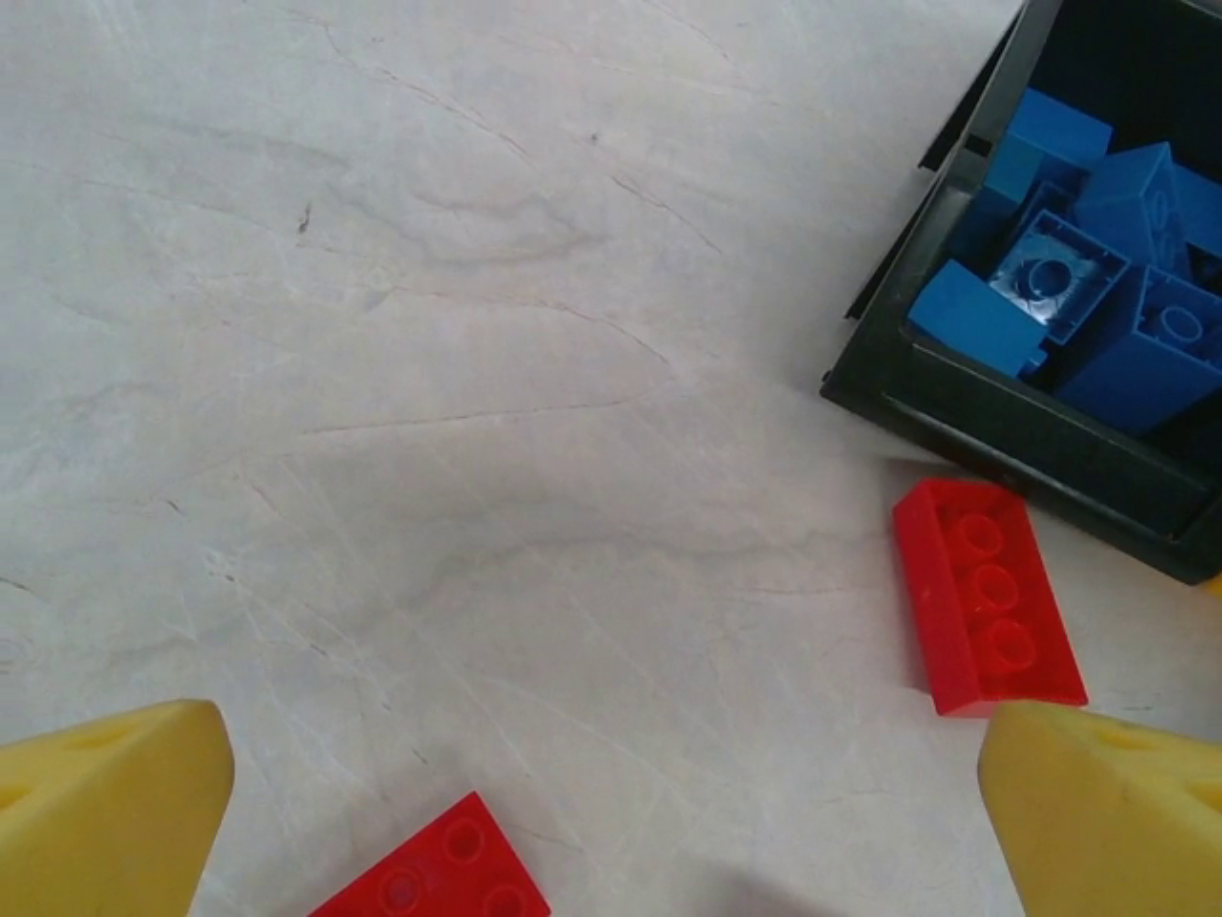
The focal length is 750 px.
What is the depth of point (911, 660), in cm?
21.8
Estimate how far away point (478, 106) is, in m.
0.293
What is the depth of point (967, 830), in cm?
20.0
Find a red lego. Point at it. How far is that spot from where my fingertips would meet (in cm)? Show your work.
Where the fingertips would meet: at (606, 744), depth ≈ 9.3 cm
Red lego: at (988, 597), depth ≈ 20.7 cm
Forward = object depth − fingertip depth = 20.7 − 9.3 = 11.4 cm
Right of the fingertips ≈ 10.7 cm
Down from the fingertips ≈ 0.3 cm
Straight-line distance = √(forward² + right² + down²) = √(11.4² + 10.7² + 0.3²) = 15.6 cm
